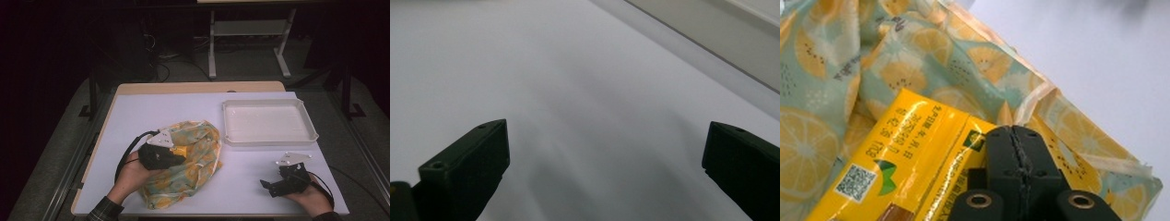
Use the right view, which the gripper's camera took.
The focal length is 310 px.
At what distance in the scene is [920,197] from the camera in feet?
0.34

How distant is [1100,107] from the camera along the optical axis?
237 millimetres

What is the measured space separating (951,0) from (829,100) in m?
0.11

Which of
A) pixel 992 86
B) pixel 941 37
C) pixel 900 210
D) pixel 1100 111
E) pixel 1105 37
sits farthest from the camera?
pixel 1105 37

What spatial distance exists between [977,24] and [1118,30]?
0.14m

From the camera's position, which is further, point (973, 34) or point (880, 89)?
point (973, 34)

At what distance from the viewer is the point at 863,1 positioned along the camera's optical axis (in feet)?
0.65

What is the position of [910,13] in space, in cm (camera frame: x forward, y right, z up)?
(21.0, -4.3, 6.4)

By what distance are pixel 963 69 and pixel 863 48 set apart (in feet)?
0.24

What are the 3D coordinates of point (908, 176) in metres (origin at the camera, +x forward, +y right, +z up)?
(0.113, -0.024, -0.025)

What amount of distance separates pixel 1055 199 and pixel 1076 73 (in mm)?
199

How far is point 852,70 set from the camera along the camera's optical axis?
19.0cm

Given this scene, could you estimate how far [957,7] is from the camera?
0.22 metres

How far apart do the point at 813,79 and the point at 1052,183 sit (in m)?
0.15

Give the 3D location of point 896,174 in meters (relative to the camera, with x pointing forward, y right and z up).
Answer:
(0.113, -0.029, -0.024)

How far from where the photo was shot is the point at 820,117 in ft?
0.55

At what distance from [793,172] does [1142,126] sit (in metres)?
0.23

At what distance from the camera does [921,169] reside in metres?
0.12

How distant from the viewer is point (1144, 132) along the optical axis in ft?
0.74

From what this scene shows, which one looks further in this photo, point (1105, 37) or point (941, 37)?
point (1105, 37)

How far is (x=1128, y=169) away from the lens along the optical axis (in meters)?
0.15

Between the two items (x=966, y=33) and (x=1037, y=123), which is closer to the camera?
(x=1037, y=123)

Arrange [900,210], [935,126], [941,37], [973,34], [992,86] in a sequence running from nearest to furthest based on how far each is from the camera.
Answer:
[900,210]
[935,126]
[992,86]
[941,37]
[973,34]
